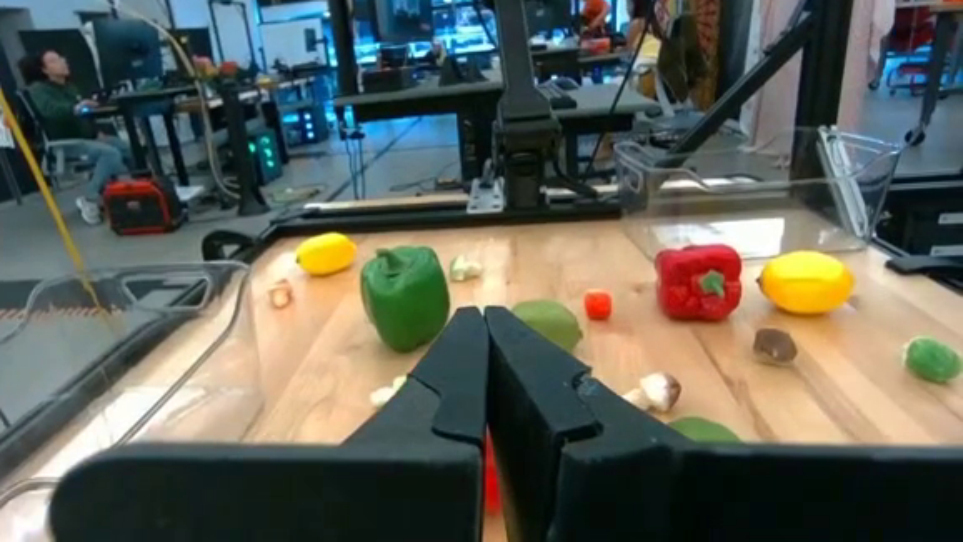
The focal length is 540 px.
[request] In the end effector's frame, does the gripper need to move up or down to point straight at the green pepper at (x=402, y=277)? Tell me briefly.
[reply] Move down.
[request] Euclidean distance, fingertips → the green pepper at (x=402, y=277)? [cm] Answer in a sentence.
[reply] The distance separating the green pepper at (x=402, y=277) from the fingertips is 33.6 cm.
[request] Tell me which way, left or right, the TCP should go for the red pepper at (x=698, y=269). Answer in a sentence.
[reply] Horizontally, the red pepper at (x=698, y=269) is offset from the gripper to the right.
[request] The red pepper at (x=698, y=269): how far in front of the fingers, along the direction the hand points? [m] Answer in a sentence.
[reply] The gripper's remaining advance to be level with the red pepper at (x=698, y=269) is 0.325 m.
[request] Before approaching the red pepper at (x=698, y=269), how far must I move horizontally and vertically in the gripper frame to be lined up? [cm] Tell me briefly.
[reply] Go 21.2 cm to the right and 11.7 cm down.
